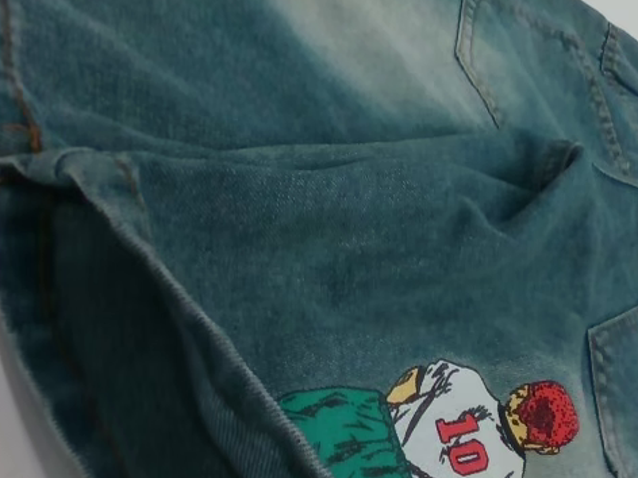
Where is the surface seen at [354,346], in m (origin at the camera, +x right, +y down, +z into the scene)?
(0.011, 0.033, 0.253)

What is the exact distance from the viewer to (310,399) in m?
0.230

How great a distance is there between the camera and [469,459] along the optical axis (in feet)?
0.888

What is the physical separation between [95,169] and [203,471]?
3.05 inches

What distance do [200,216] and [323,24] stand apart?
0.142 m

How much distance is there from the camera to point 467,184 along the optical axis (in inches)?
11.90

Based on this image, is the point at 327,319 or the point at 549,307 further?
the point at 549,307

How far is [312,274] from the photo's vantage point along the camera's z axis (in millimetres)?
253

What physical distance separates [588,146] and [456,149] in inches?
6.66

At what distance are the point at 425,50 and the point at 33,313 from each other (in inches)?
9.71

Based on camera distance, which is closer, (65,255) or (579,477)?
(65,255)

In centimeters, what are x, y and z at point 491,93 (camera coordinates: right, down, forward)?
(8.2, -6.9, 40.5)

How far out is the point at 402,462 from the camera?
248 mm

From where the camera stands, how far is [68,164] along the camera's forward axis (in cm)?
19.4

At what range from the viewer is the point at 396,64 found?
1.186 ft

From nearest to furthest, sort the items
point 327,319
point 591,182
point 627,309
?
point 327,319, point 591,182, point 627,309

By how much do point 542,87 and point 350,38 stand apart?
14.8 cm

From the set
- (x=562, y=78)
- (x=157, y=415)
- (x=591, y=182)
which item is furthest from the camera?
(x=562, y=78)

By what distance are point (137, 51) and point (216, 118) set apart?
0.104ft

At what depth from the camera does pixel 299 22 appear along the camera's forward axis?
0.327 metres

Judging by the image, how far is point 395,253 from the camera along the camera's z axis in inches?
10.90

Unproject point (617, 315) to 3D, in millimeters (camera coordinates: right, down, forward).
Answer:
(138, 36, 392)

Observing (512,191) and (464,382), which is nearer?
(464,382)
